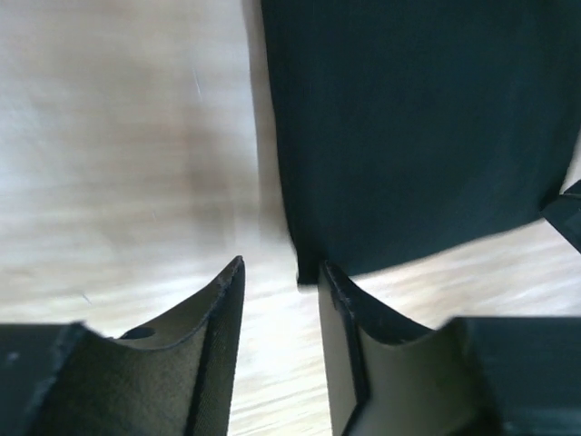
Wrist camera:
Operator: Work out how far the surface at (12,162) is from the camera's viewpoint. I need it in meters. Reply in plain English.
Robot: The distance from the camera to the surface at (12,162) is 0.111 m.
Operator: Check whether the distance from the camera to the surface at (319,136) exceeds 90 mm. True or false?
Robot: true
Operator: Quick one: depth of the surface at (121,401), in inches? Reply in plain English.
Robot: The surface at (121,401) is at a depth of 1.6 in.
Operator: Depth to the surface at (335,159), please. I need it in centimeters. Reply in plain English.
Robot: The distance from the camera to the surface at (335,159) is 15.1 cm.
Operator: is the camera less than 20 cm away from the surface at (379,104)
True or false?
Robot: true
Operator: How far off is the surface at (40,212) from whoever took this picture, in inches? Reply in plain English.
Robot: Measured from the camera, the surface at (40,212) is 4.8 in away.
